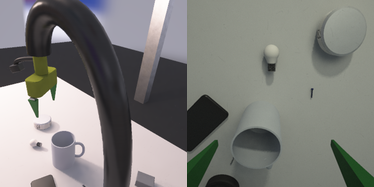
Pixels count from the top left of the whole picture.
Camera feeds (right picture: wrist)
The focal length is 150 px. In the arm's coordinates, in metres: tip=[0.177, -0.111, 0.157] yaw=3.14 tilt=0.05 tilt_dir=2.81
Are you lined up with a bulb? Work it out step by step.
Bulb: at (271, 56)
Where the gripper would land: (273, 85)
Offset right in the image ~ -0.003 m
Offset up in the image ~ 0.065 m
Image right, in the arm's axes = (cos(yaw), sin(yaw)) = (cos(3.14), sin(3.14)) = (-1.000, 0.002)
Image up, in the arm's axes = (-sin(yaw), cos(yaw)) = (-0.002, -1.000)
Move = offset right * image right + offset up * image up = -0.003 * (-1.000, 0.002) + 0.065 * (-0.002, -1.000) = (0.003, -0.065) m
Goal = tip + move = (0.177, -0.111) + (0.003, -0.065) = (0.180, -0.176) m
Distance to move = sqrt(0.003**2 + (-0.065)**2) = 0.065 m
Lined up (within 0.02 m)? 0.065 >= 0.02, so no
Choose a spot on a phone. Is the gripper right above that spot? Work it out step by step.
Phone: at (196, 123)
Where the gripper would land: (273, 85)
Offset right in the image ~ -0.178 m
Offset up in the image ~ -0.086 m
Image right, in the arm's axes = (cos(yaw), sin(yaw)) = (cos(3.14), sin(3.14)) = (-1.000, 0.002)
Image up, in the arm's axes = (-sin(yaw), cos(yaw)) = (-0.002, -1.000)
Move = offset right * image right + offset up * image up = -0.178 * (-1.000, 0.002) + (-0.086) * (-0.002, -1.000) = (0.178, 0.086) m
Goal = tip + move = (0.177, -0.111) + (0.178, 0.086) = (0.355, -0.025) m
Distance to move = sqrt(0.178**2 + 0.086**2) = 0.198 m
Lined up (within 0.02 m)? 0.198 >= 0.02, so no
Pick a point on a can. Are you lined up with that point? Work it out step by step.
Can: at (342, 30)
Where the gripper would land: (273, 85)
Offset right in the image ~ 0.124 m
Offset up in the image ~ 0.110 m
Image right, in the arm's axes = (cos(yaw), sin(yaw)) = (cos(3.14), sin(3.14)) = (-1.000, 0.002)
Image up, in the arm's axes = (-sin(yaw), cos(yaw)) = (-0.002, -1.000)
Move = offset right * image right + offset up * image up = 0.124 * (-1.000, 0.002) + 0.110 * (-0.002, -1.000) = (-0.124, -0.110) m
Goal = tip + move = (0.177, -0.111) + (-0.124, -0.110) = (0.053, -0.221) m
Distance to move = sqrt((-0.124)**2 + (-0.110)**2) = 0.166 m
Lined up (within 0.02 m)? 0.166 >= 0.02, so no
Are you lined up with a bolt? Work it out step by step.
Bolt: at (311, 92)
Where the gripper would land: (273, 85)
Offset right in the image ~ 0.085 m
Offset up in the image ~ -0.016 m
Image right, in the arm's axes = (cos(yaw), sin(yaw)) = (cos(3.14), sin(3.14)) = (-1.000, 0.002)
Image up, in the arm's axes = (-sin(yaw), cos(yaw)) = (-0.002, -1.000)
Move = offset right * image right + offset up * image up = 0.085 * (-1.000, 0.002) + (-0.016) * (-0.002, -1.000) = (-0.085, 0.016) m
Goal = tip + move = (0.177, -0.111) + (-0.085, 0.016) = (0.092, -0.095) m
Distance to move = sqrt((-0.085)**2 + 0.016**2) = 0.086 m
Lined up (within 0.02 m)? 0.086 >= 0.02, so no
